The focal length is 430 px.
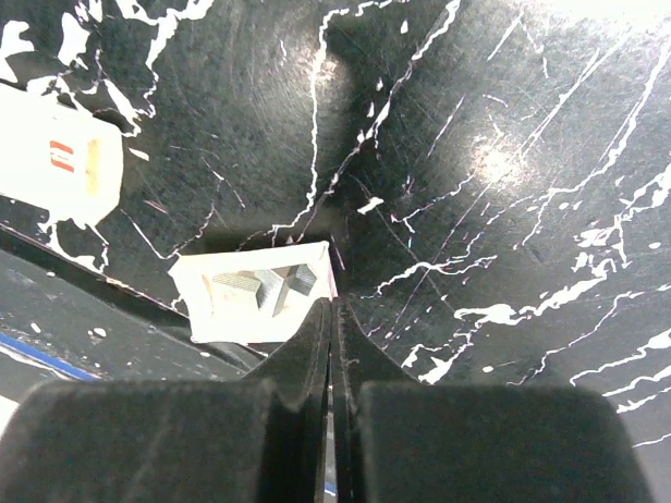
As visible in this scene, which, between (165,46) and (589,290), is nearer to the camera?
(165,46)

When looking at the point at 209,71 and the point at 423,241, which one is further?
the point at 423,241

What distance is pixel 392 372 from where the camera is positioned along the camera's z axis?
8.5 centimetres

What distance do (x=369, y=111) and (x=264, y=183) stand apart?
0.042 metres

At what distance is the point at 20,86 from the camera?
13.3cm

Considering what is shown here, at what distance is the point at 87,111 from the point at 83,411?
0.131m

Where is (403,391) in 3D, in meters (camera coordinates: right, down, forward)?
(0.005, 0.011, 0.033)

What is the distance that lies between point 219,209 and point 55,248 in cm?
7.9

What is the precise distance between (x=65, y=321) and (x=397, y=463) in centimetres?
22.2

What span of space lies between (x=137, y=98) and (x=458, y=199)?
0.336ft

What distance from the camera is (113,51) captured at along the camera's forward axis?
0.400 feet

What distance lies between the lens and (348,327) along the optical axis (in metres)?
0.113

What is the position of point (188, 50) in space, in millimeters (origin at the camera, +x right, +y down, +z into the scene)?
(-41, -56, 118)

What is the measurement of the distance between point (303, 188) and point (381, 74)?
0.043 m

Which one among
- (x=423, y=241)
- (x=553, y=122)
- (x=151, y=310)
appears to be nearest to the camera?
(x=553, y=122)

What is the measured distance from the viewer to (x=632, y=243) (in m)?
0.130

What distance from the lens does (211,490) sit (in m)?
0.029

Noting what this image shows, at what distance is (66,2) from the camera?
116 millimetres

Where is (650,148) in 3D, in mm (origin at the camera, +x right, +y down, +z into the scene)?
(85, -28, 114)

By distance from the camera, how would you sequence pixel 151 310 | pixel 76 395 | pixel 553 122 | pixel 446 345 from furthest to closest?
pixel 151 310, pixel 446 345, pixel 553 122, pixel 76 395

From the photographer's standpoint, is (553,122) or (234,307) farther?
(234,307)

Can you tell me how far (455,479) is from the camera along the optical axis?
0.096 feet

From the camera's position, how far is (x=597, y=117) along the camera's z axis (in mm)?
111
